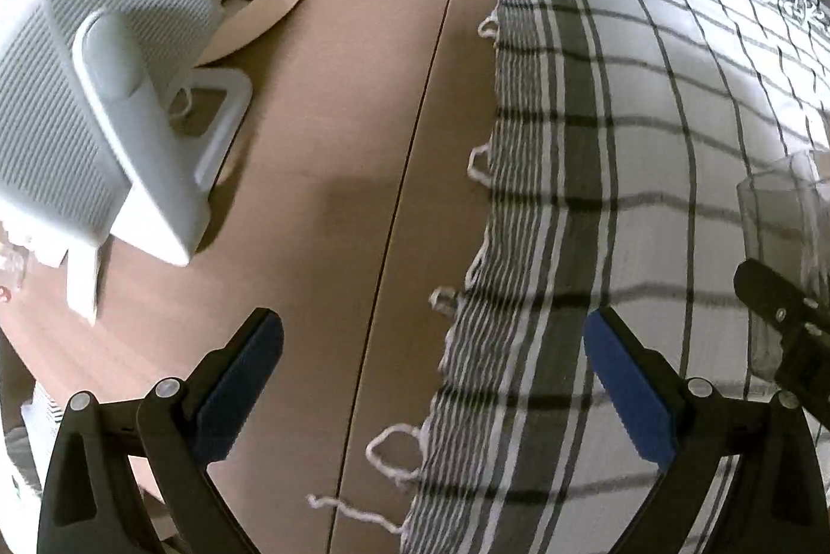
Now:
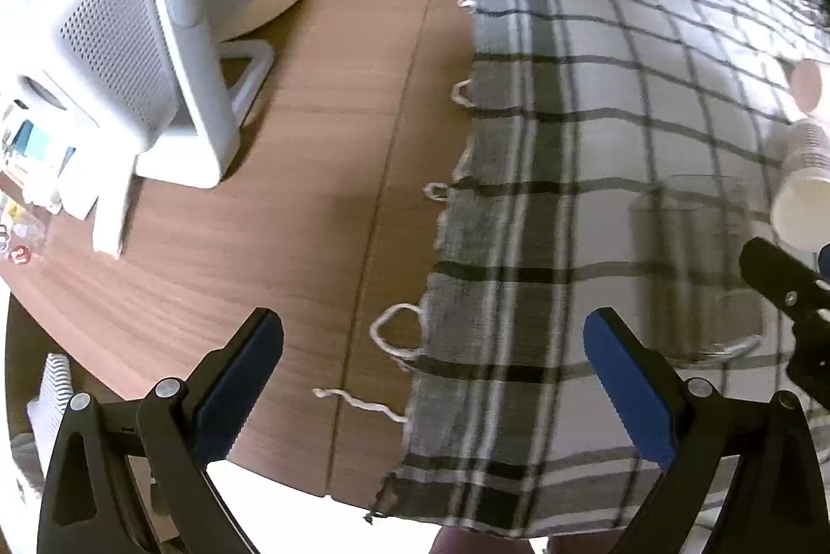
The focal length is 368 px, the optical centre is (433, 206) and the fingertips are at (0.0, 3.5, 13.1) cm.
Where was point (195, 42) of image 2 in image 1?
[134, 114]
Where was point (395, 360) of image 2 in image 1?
[391, 480]
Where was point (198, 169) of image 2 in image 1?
[163, 247]
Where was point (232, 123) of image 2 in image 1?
[196, 195]
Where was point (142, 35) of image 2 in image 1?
[65, 116]
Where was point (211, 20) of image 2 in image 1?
[155, 78]
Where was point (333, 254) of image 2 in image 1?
[329, 338]
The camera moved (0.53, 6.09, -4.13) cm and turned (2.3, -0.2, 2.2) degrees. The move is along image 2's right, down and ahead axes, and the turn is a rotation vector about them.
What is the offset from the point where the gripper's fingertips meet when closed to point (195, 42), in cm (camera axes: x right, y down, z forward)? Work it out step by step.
Match in image 1: (134, 114)
Lens distortion: too large to triangulate
Depth by eye ≈ 15.6 cm
Right of the camera ≈ -13.0 cm
Down from the camera ≈ -9.0 cm
From the fingertips = (right, down, depth) - fingertips = (-13.0, -9.0, 15.6) - (0.0, 3.5, 13.1) = (-13.0, -12.5, 2.5) cm
Would closing now pinch that exact spot? no
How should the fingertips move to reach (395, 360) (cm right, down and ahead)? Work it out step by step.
Match in image 1: (391, 480)
Lens distortion: too large to triangulate
Depth by eye ≈ 18.5 cm
Right of the camera ≈ -2.0 cm
Down from the camera ≈ 8.3 cm
From the fingertips = (right, down, depth) - fingertips = (-2.0, 8.3, 18.5) - (0.0, 3.5, 13.1) = (-2.0, 4.8, 5.4) cm
Would closing now pinch that exact spot? no
